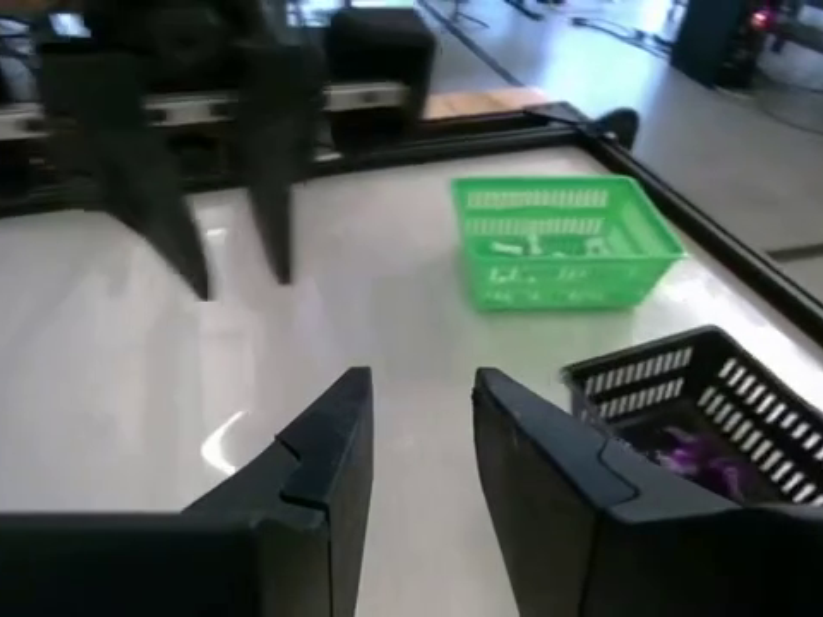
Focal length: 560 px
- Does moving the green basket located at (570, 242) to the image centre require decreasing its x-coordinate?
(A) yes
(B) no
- (A)
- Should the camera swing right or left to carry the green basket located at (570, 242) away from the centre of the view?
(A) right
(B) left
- (B)
